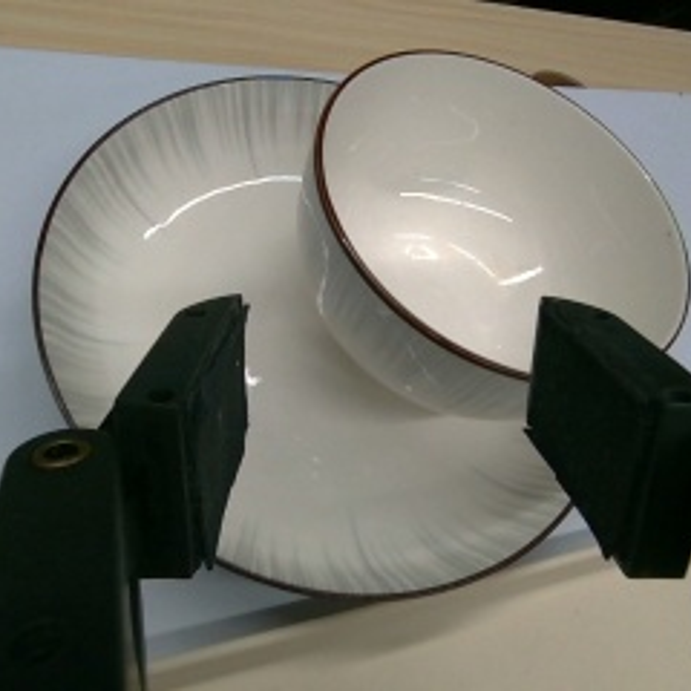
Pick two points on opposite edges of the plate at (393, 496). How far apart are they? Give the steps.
Physical size ≈ 16.3 cm
Edges: (124, 119), (394, 595)
Size in the image = √((394 − 124)² + (595 − 119)²) = 547 px
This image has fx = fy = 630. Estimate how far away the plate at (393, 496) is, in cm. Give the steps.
Depth = focal length × physical size ÷ size in the image = 630 × 16.3 ÷ 547 = 18.8 cm
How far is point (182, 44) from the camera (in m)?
0.298
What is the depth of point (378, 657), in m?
0.173
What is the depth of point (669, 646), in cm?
20.0
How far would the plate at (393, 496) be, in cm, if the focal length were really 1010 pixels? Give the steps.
Depth = focal length × physical size ÷ size in the image = 1010 × 16.3 ÷ 547 = 30.1 cm
